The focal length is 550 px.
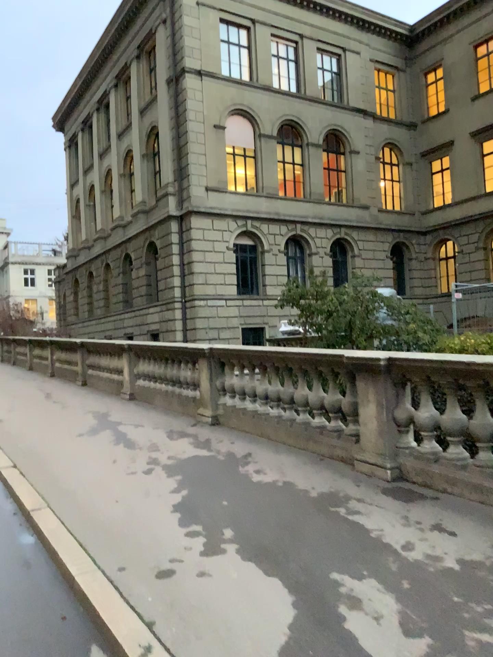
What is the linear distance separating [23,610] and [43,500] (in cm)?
167

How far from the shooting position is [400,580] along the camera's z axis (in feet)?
9.52

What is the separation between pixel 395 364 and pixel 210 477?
1.88 m

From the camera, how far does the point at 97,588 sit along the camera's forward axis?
9.80ft

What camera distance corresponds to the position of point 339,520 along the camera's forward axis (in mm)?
3734

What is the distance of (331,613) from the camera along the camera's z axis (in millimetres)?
2627

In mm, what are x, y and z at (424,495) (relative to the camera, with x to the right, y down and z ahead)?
(1350, 1318, 4145)

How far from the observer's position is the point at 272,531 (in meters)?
3.62

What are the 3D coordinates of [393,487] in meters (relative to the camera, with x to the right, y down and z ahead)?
(1.17, 1.32, 4.34)

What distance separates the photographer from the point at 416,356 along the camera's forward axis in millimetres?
4406

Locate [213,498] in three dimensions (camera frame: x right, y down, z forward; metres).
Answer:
(-0.25, 1.39, 4.30)

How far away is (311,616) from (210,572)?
0.70 m

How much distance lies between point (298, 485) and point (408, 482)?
89cm

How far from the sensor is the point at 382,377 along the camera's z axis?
472 centimetres

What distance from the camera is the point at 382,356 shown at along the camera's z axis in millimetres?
4645

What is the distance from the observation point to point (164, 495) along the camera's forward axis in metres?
4.42
